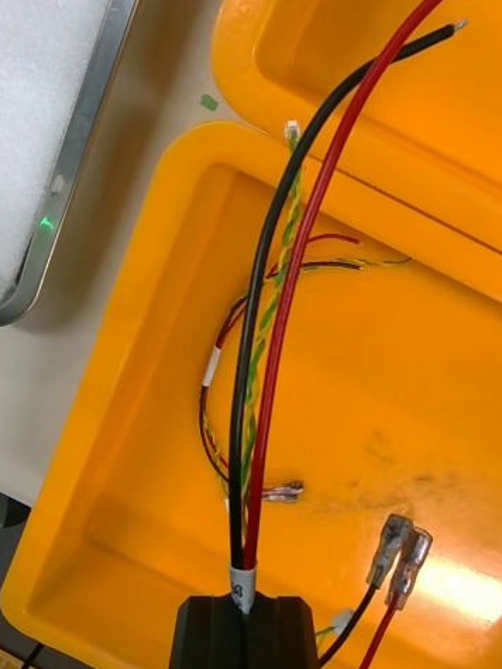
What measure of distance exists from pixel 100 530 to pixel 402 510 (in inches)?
7.63

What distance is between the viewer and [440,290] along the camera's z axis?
0.882 feet

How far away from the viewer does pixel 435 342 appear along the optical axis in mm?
279

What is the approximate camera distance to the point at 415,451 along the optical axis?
303mm

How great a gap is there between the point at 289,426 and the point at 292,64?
181mm

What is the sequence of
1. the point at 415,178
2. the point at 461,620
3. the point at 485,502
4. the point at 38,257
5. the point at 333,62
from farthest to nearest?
the point at 461,620 > the point at 485,502 > the point at 38,257 > the point at 333,62 > the point at 415,178

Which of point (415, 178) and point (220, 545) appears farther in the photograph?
point (220, 545)

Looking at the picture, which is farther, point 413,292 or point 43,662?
point 43,662

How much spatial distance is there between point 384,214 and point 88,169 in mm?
158

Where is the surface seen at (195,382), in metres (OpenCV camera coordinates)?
(-0.031, 0.027, 0.311)

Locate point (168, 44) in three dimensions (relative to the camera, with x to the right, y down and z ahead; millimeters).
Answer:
(-38, -132, 253)

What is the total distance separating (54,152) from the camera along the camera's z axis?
0.27m

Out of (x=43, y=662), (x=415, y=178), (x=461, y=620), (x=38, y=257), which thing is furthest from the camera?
(x=43, y=662)

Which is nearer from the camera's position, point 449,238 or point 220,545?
point 449,238

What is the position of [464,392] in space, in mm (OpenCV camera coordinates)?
(110, 30, 286)

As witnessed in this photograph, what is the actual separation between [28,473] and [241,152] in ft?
0.88

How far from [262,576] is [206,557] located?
0.125 feet

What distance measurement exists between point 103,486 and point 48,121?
0.705ft

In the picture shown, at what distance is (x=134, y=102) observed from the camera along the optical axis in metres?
0.27

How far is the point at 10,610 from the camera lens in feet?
1.02

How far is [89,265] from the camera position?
300 millimetres

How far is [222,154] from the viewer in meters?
0.20

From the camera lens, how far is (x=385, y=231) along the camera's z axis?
201 mm
